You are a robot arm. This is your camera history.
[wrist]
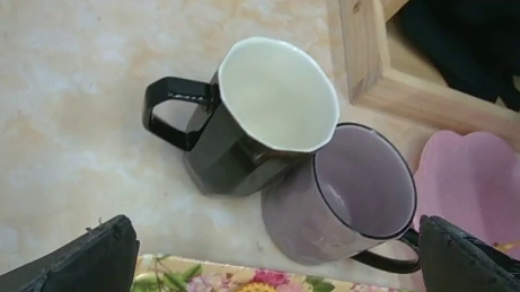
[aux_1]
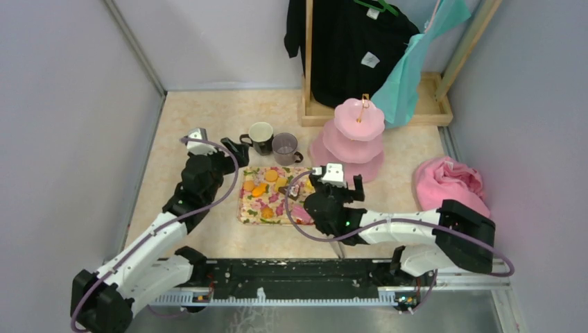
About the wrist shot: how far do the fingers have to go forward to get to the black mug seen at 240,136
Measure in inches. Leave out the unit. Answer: 4.5
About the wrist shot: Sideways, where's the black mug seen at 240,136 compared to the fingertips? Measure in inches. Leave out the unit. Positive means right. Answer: -0.8
